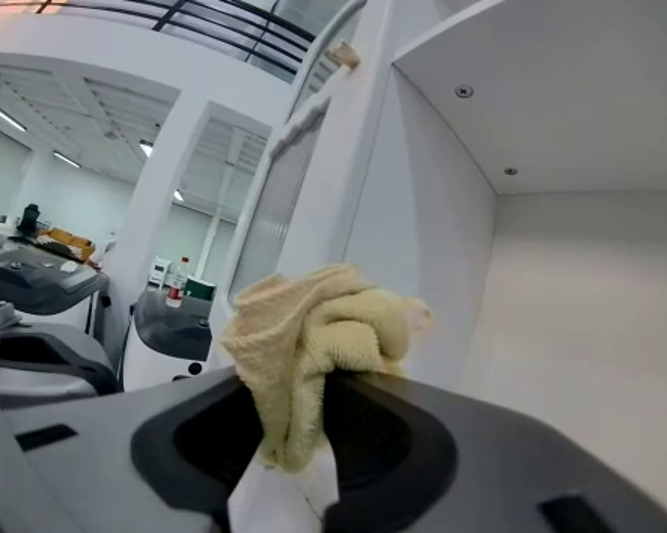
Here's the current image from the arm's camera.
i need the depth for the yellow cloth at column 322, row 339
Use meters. About 0.082 m
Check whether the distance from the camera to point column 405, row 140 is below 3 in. No
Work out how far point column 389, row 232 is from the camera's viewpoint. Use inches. About 6.1 in
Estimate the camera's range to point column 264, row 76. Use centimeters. About 135.3 cm
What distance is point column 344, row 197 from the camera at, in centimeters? About 13.0 cm
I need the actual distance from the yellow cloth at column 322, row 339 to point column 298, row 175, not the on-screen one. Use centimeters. About 18.9 cm
